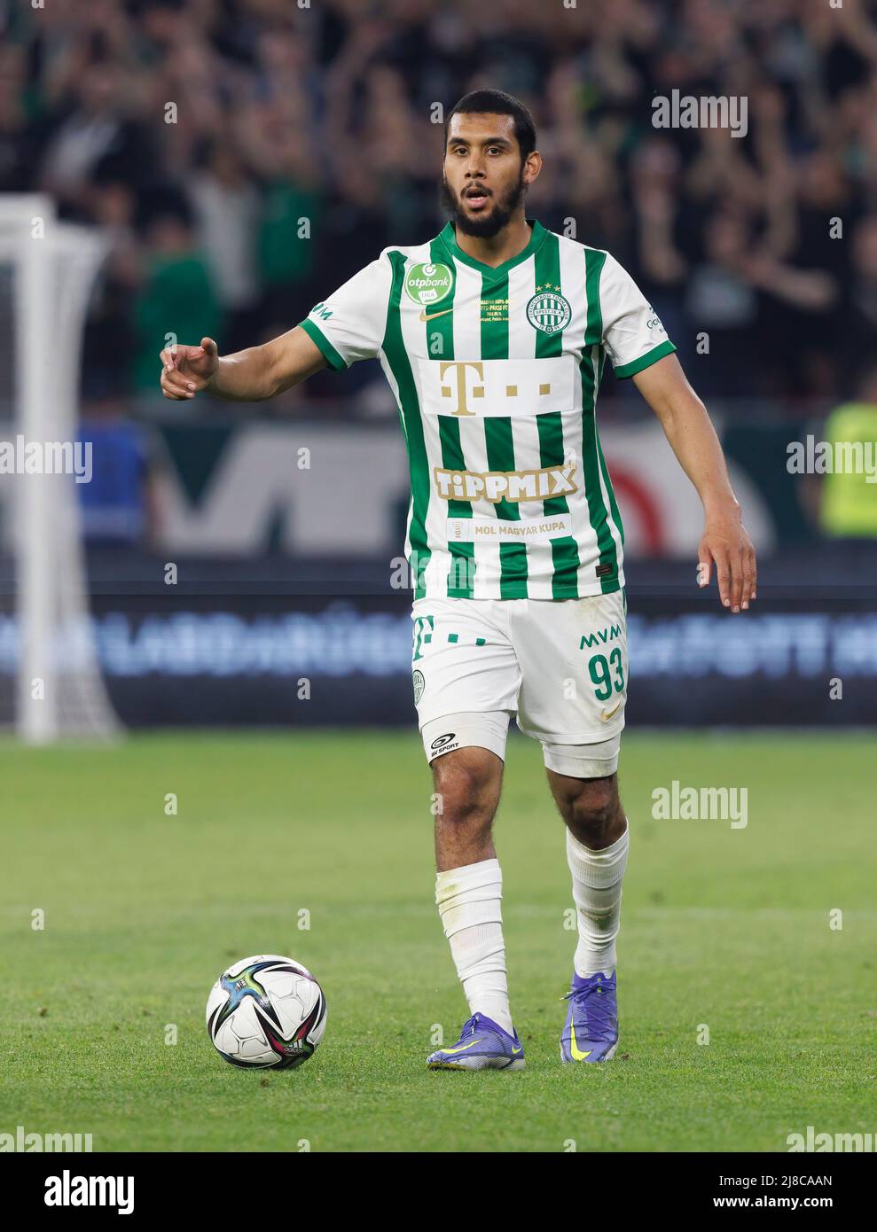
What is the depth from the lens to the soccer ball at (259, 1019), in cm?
534.8
